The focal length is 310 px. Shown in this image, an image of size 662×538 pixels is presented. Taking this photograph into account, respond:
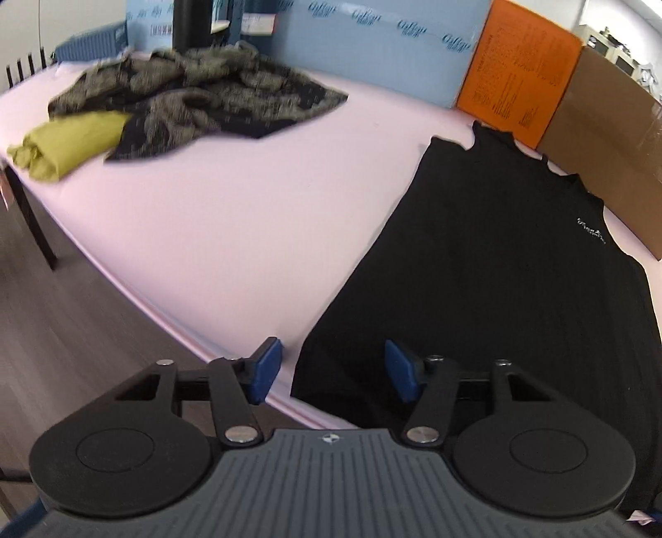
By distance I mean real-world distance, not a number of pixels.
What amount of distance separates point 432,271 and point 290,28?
55.6 centimetres

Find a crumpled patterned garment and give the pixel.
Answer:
(198, 95)

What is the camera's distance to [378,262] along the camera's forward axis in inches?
8.05

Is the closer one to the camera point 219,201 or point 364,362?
point 364,362

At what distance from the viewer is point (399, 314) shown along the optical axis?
182 mm

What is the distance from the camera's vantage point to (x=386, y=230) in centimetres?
22.8

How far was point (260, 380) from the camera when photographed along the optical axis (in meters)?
0.097

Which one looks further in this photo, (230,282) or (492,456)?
(230,282)

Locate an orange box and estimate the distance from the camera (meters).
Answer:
[521,75], 0.430 meters

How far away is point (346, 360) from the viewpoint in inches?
6.27

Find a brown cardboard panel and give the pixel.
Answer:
(608, 133)

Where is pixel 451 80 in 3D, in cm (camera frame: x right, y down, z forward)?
(22.7, -37.1, 47.7)

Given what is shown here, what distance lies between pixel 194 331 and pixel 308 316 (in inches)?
2.77

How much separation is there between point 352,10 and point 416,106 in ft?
0.742

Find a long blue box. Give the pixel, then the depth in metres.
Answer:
(372,50), 0.465 metres

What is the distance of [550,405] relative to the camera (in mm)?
61

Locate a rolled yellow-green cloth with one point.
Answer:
[70,141]

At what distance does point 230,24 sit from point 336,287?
0.583m

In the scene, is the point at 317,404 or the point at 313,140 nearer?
the point at 317,404

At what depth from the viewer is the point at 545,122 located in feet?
1.524

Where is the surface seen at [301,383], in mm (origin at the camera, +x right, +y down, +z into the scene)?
(-17, 58, 154)

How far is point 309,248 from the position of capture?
0.211m

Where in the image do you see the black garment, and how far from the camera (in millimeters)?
(496, 269), 234 millimeters
